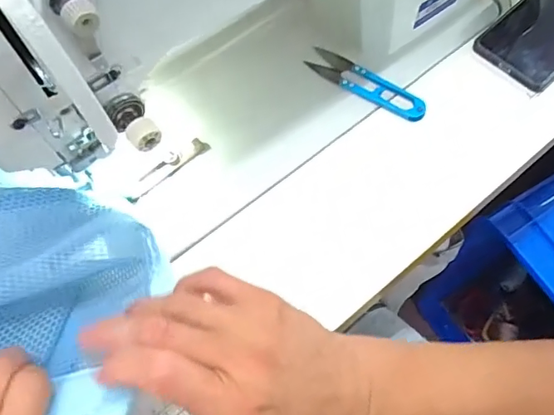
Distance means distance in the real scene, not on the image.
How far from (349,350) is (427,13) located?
0.332 meters

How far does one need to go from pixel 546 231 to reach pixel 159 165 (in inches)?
20.58

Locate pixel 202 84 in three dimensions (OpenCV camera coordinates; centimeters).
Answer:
(-6.6, -11.0, 46.0)

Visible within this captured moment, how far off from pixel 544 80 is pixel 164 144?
33.8 cm

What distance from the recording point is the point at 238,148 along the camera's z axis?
44.8cm

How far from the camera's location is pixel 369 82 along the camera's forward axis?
18.31 inches

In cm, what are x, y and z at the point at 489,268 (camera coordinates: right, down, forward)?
(44.8, 12.9, 105.7)

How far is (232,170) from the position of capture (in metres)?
0.442

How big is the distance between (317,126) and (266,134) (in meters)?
0.046

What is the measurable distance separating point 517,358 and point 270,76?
313mm

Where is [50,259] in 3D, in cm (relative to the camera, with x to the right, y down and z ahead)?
(-15.1, 3.5, 35.0)

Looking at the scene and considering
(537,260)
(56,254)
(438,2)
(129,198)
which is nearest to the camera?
(56,254)

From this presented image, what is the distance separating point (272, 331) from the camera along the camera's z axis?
27.3 centimetres

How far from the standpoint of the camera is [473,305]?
1.056 m

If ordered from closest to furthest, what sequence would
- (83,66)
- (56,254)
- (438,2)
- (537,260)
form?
(83,66) → (56,254) → (438,2) → (537,260)

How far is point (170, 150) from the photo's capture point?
0.433m

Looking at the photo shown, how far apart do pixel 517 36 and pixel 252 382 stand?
17.27 inches

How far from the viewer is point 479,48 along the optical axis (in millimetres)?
478

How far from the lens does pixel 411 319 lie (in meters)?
1.102

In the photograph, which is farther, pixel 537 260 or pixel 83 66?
pixel 537 260

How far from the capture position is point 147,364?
23.6 cm

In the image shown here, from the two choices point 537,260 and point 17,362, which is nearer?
point 17,362

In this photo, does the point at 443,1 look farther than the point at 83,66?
Yes
